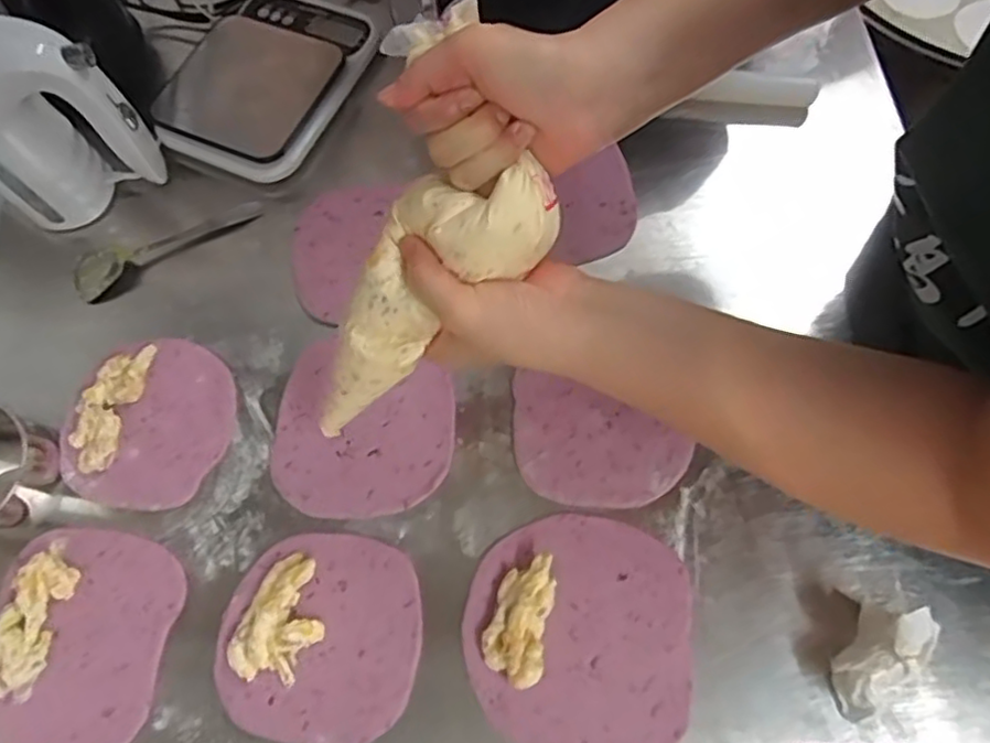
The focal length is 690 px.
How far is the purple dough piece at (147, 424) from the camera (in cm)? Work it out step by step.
Edges: (63, 428), (236, 428)
True span ≈ 13.4 cm
Apparent span = 236 − 63 = 173 px
Distance = focal length × true span / apparent span = 690 × 13.4 / 173 = 53.4 cm
